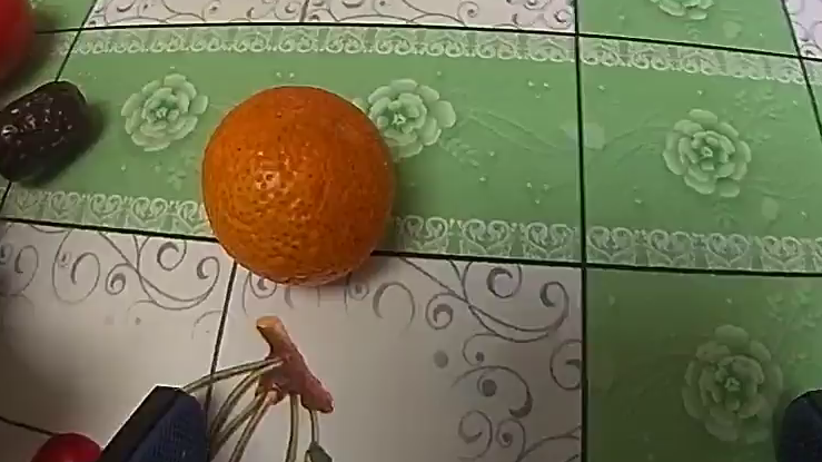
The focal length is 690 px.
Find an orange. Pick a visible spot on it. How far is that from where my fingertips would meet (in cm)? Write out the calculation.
Where the fingertips would meet: at (494, 384), depth ≈ 12.9 cm
Orange: at (294, 178), depth ≈ 10.5 cm
Ahead = object depth - fingertip depth = 10.5 - 12.9 = -2.4 cm
Right of the fingertips ≈ -3.2 cm
Down from the fingertips ≈ -3.9 cm
Distance = sqrt(ahead^2 + right^2 + down^2) = sqrt((-2.4)^2 + (-3.2)^2 + (-3.9)^2) = 5.6 cm
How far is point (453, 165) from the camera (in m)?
0.14
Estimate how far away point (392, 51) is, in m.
0.16
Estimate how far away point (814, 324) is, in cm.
12.1
